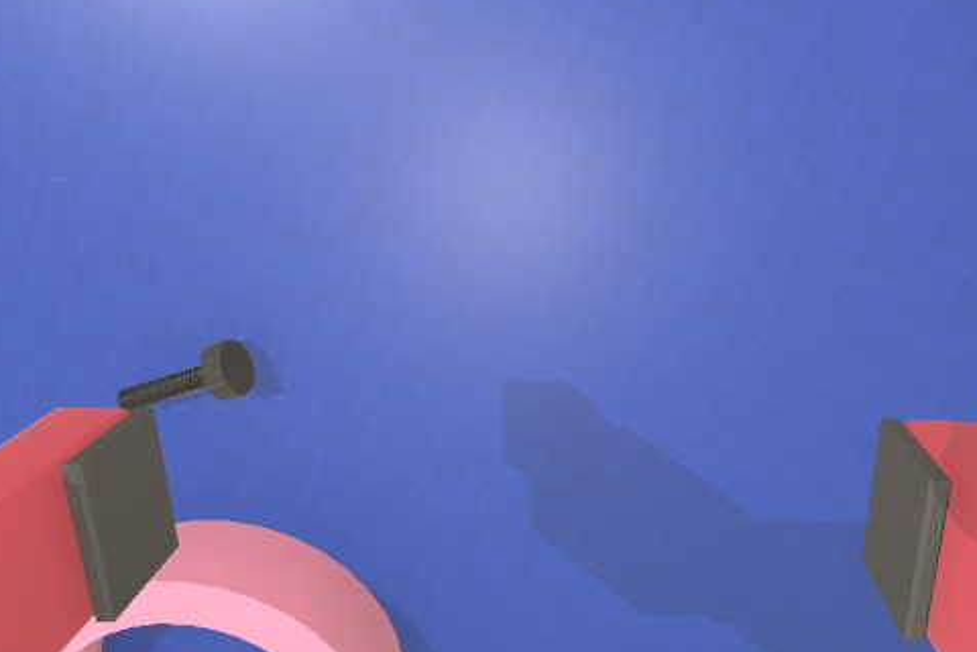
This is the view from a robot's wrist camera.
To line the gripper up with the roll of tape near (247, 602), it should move 7 centimeters left and 7 centimeters down.
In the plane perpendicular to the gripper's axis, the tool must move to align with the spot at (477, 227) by 2 centimeters left and 1 centimeter up.
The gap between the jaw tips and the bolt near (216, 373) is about 11 centimeters.
